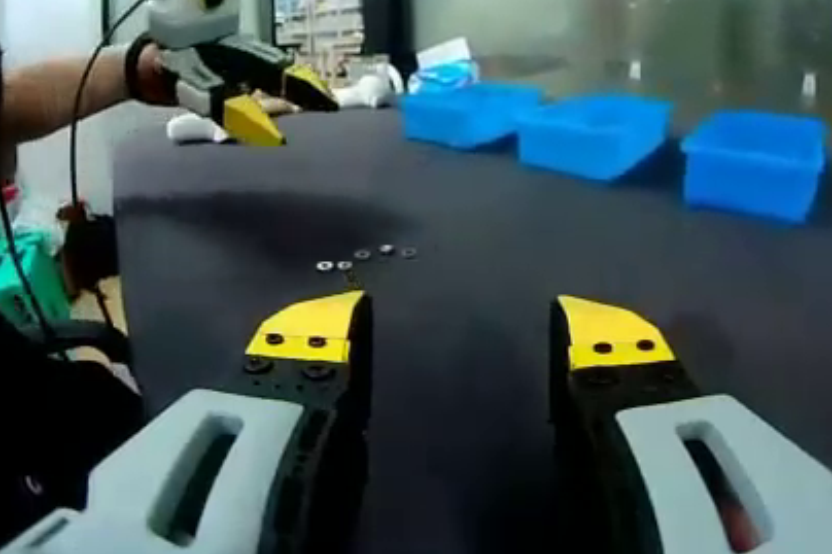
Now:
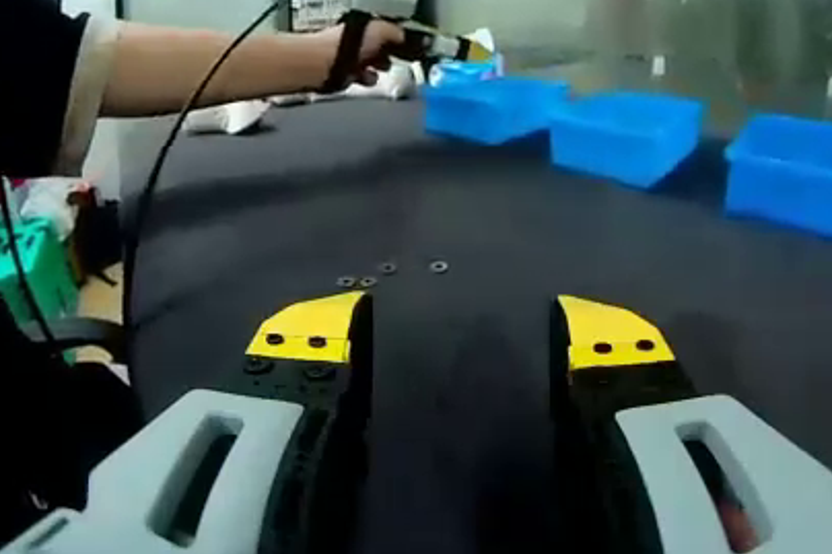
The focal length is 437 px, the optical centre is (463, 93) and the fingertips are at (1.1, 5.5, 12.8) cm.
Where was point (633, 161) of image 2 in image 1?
[597, 158]
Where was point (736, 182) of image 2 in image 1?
[693, 173]
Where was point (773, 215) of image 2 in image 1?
[730, 203]
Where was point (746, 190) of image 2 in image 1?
[703, 180]
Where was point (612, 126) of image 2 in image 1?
[578, 126]
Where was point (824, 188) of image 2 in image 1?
[781, 176]
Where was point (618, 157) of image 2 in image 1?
[583, 155]
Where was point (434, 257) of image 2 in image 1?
[419, 258]
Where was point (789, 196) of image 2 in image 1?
[747, 185]
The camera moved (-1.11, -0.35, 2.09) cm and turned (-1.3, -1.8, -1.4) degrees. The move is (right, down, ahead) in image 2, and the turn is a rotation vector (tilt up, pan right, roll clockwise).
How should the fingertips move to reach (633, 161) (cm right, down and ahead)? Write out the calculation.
In image 1: (597, 158)
Lens distortion: too large to triangulate
Estimated depth: about 35.2 cm
Right of the camera: about 14.6 cm
Down from the camera: about 5.9 cm
From the fingertips = (right, down, depth) - fingertips = (14.6, 5.9, 35.2) - (1.1, 5.5, 12.8) = (13.5, 0.4, 22.4) cm
Would the fingertips close on that exact spot? no
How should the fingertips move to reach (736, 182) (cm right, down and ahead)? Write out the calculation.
In image 1: (693, 173)
Lens distortion: too large to triangulate
Estimated depth: about 27.8 cm
Right of the camera: about 20.6 cm
Down from the camera: about 6.7 cm
From the fingertips = (right, down, depth) - fingertips = (20.6, 6.7, 27.8) - (1.1, 5.5, 12.8) = (19.5, 1.2, 15.0) cm
Would the fingertips close on that exact spot? no
